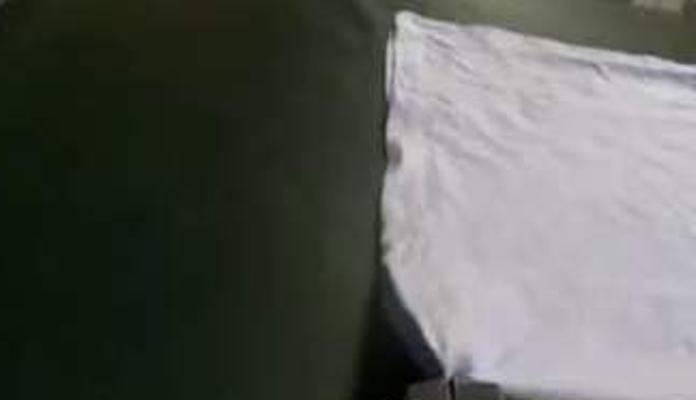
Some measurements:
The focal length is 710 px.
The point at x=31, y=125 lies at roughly 40 centimeters from the camera.
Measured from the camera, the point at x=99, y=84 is 44 centimeters away.
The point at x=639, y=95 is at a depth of 50 centimeters.
